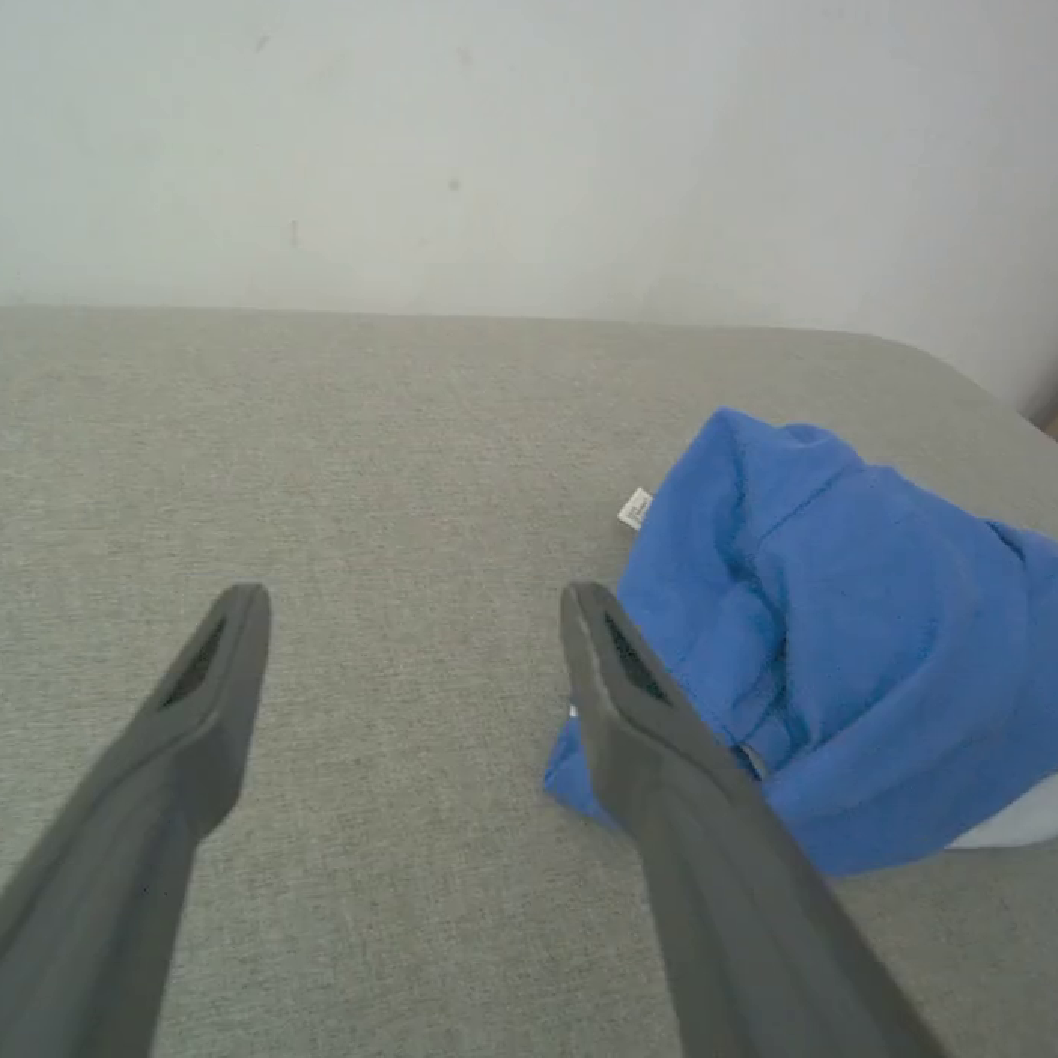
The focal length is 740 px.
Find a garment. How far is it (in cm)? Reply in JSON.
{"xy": [887, 646], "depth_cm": 22.0}
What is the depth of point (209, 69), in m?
0.496
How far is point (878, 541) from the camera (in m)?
0.233
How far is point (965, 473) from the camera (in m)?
0.470
